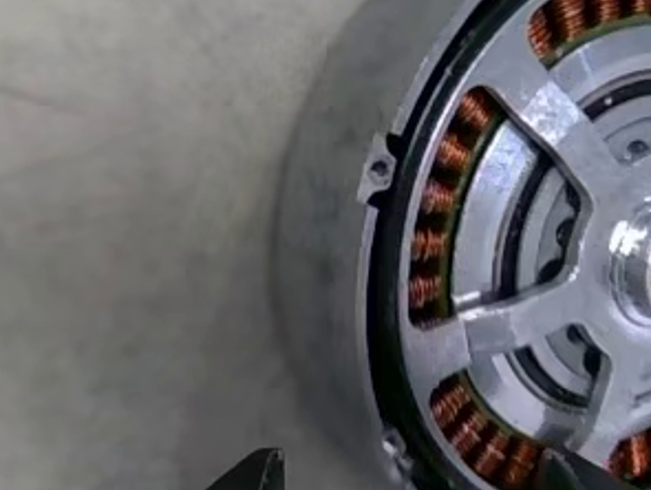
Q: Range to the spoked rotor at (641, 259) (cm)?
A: Close to 11.2 centimetres.
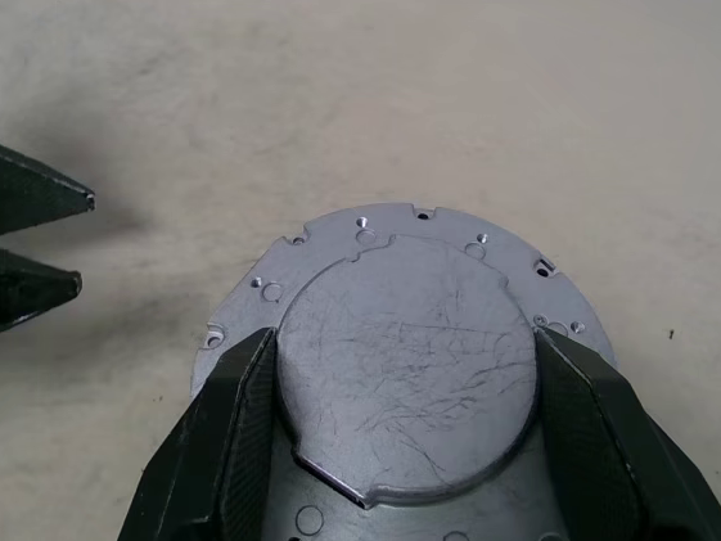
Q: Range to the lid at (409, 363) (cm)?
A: Close to 9.7 centimetres.
